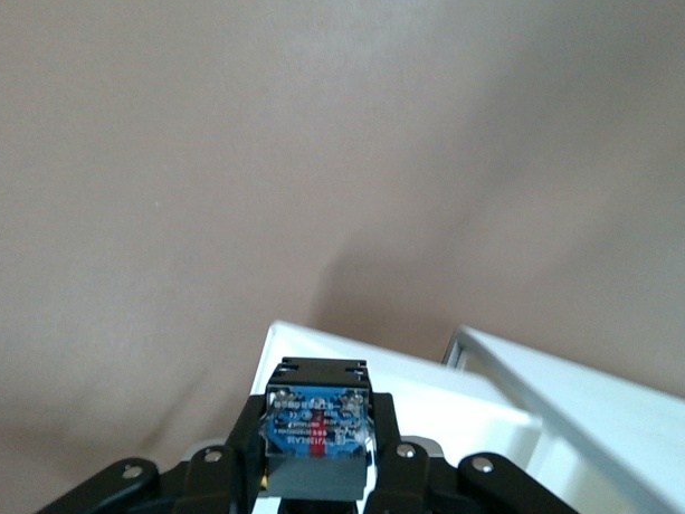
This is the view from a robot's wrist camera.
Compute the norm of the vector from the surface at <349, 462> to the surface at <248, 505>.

3.2 cm

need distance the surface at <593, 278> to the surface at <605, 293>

1.8 cm

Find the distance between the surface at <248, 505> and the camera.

12.4 cm

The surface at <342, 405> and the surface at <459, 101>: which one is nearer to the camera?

the surface at <342, 405>

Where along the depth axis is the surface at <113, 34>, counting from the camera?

32.5 cm

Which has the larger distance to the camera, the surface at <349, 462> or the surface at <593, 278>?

the surface at <593, 278>

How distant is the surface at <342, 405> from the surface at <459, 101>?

28.9 cm

